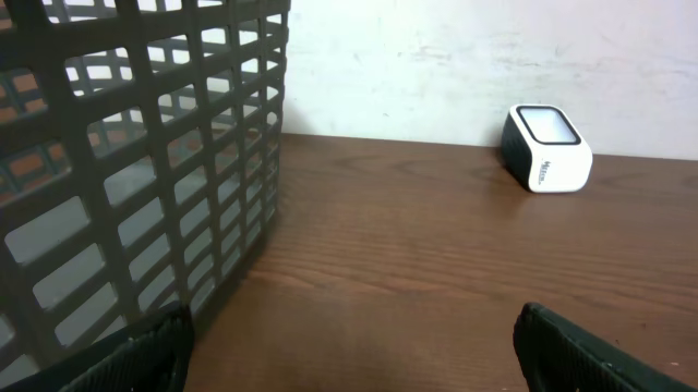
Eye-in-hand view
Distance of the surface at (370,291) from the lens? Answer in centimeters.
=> approximately 32.0 cm
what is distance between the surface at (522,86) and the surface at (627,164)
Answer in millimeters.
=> approximately 217 mm
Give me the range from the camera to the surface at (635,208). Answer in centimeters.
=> approximately 46.2 cm
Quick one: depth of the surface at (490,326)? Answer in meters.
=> approximately 0.293 m
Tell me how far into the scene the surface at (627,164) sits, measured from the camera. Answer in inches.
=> approximately 22.6 in
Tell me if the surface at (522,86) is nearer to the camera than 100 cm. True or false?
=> true
